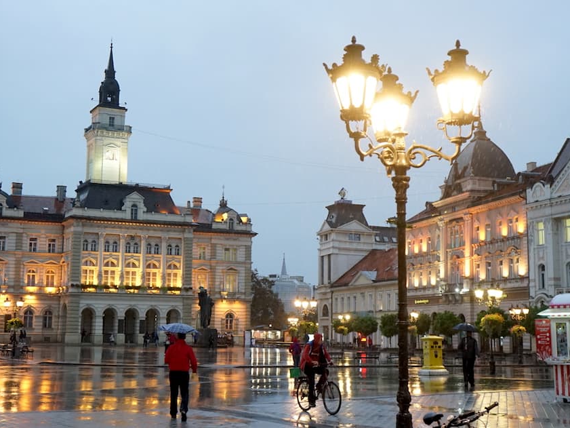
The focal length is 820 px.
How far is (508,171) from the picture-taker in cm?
7025

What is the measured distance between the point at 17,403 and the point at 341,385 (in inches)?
449

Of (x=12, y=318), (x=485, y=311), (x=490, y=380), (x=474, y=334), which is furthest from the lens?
(x=12, y=318)

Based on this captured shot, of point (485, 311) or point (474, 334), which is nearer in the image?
point (485, 311)

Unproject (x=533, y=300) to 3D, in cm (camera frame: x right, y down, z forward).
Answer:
(1738, 601, 5736)

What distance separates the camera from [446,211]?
71.1m

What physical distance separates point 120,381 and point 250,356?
82.3ft

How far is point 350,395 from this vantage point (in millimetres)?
23074

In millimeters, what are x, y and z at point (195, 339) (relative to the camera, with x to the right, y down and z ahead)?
(-7814, 10950, 71516)

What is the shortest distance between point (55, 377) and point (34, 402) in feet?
36.3

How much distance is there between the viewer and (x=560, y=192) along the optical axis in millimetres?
56306

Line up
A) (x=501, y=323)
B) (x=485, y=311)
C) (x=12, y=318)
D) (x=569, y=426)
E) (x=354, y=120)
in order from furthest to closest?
1. (x=12, y=318)
2. (x=485, y=311)
3. (x=501, y=323)
4. (x=569, y=426)
5. (x=354, y=120)

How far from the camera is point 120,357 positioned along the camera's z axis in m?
51.0

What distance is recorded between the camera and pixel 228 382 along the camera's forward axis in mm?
28895

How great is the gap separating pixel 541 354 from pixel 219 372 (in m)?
17.2

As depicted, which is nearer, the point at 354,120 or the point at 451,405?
the point at 354,120

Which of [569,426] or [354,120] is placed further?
[569,426]

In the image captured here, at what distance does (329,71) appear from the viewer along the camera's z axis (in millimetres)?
12715

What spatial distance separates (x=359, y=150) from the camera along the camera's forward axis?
42.0 feet

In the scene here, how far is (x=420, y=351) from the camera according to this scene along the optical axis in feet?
219

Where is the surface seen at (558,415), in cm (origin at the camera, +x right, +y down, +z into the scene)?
(581, 427, 1743)

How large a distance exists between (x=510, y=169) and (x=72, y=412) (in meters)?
58.7

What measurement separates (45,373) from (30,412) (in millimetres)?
16954
